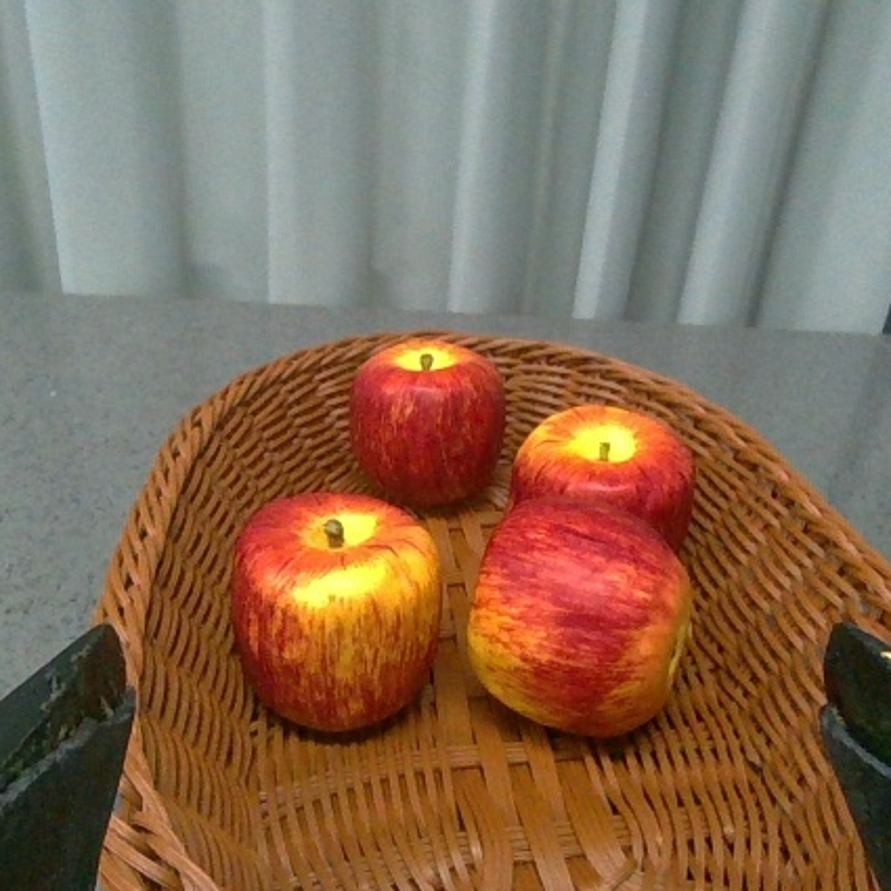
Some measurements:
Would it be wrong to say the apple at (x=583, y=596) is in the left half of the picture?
Yes
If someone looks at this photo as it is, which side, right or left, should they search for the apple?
Right
